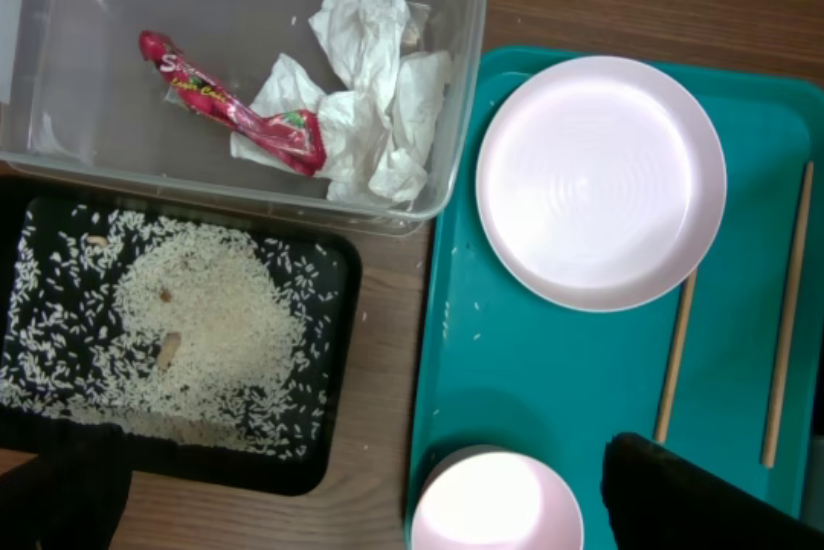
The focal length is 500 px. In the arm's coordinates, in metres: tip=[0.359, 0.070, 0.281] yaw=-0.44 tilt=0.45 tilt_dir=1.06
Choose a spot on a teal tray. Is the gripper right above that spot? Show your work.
Teal tray: at (539, 388)
Going straight down, the gripper lands at: (354, 318)
Error right in the image ~ 0.144 m
Error up in the image ~ -0.054 m
Image right, in the arm's axes = (cos(yaw), sin(yaw)) = (cos(-0.44), sin(-0.44)) = (0.905, -0.426)
Image up, in the arm's axes = (-sin(yaw), cos(yaw)) = (0.426, 0.905)
Move = error right * image right + error up * image up = 0.144 * (0.905, -0.426) + (-0.054) * (0.426, 0.905) = (0.107, -0.110) m
New position = tip + move = (0.359, 0.070) + (0.107, -0.110) = (0.466, -0.040) m
Length of the move = sqrt(0.107**2 + (-0.110)**2) = 0.153 m
Lined up (within 0.02 m)? 0.153 >= 0.02, so no
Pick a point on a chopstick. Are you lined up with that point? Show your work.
Chopstick: at (775, 399)
Going straight down, the gripper lands at: (354, 318)
Error right in the image ~ 0.332 m
Error up in the image ~ -0.062 m
Image right, in the arm's axes = (cos(yaw), sin(yaw)) = (cos(-0.44), sin(-0.44)) = (0.905, -0.426)
Image up, in the arm's axes = (-sin(yaw), cos(yaw)) = (0.426, 0.905)
Move = error right * image right + error up * image up = 0.332 * (0.905, -0.426) + (-0.062) * (0.426, 0.905) = (0.274, -0.198) m
New position = tip + move = (0.359, 0.070) + (0.274, -0.198) = (0.633, -0.128) m
Length of the move = sqrt(0.274**2 + (-0.198)**2) = 0.338 m
Lined up (within 0.02 m)? 0.338 >= 0.02, so no
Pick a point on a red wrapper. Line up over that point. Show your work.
Red wrapper: at (284, 132)
Going straight down, the gripper lands at: (354, 318)
Error right in the image ~ -0.050 m
Error up in the image ~ 0.131 m
Image right, in the arm's axes = (cos(yaw), sin(yaw)) = (cos(-0.44), sin(-0.44)) = (0.905, -0.426)
Image up, in the arm's axes = (-sin(yaw), cos(yaw)) = (0.426, 0.905)
Move = error right * image right + error up * image up = -0.050 * (0.905, -0.426) + 0.131 * (0.426, 0.905) = (0.011, 0.140) m
New position = tip + move = (0.359, 0.070) + (0.011, 0.140) = (0.370, 0.210) m
Length of the move = sqrt(0.011**2 + 0.140**2) = 0.140 m
Lined up before the move (within 0.02 m)? 0.140 >= 0.02, so no
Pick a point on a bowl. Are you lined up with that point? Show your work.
Bowl: at (498, 503)
Going straight down, the gripper lands at: (354, 318)
Error right in the image ~ 0.110 m
Error up in the image ~ -0.139 m
Image right, in the arm's axes = (cos(yaw), sin(yaw)) = (cos(-0.44), sin(-0.44)) = (0.905, -0.426)
Image up, in the arm's axes = (-sin(yaw), cos(yaw)) = (0.426, 0.905)
Move = error right * image right + error up * image up = 0.110 * (0.905, -0.426) + (-0.139) * (0.426, 0.905) = (0.040, -0.173) m
New position = tip + move = (0.359, 0.070) + (0.040, -0.173) = (0.399, -0.103) m
Length of the move = sqrt(0.040**2 + (-0.173)**2) = 0.178 m
Lined up (within 0.02 m)? 0.178 >= 0.02, so no
